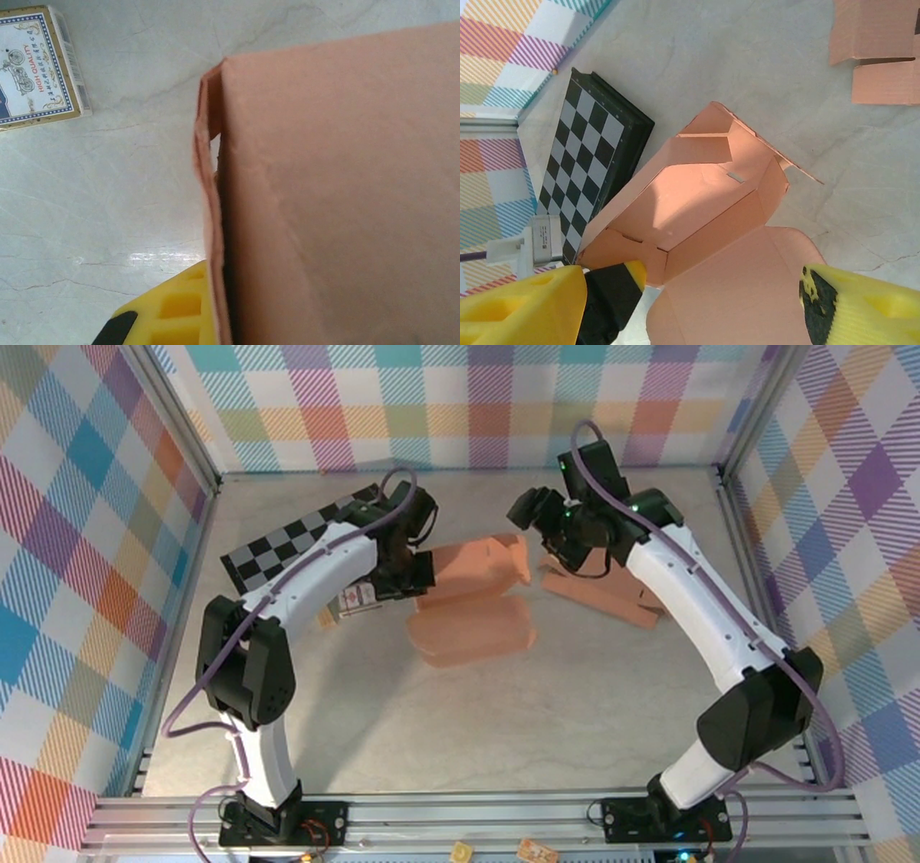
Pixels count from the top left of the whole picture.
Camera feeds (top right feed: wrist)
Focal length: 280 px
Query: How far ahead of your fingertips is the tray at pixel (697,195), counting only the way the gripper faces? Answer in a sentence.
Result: Moving straight along its axis, the tool tip reaches the level of the tray at pixel (697,195) after 6.5 inches.
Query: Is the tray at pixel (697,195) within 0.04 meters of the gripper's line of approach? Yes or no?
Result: no
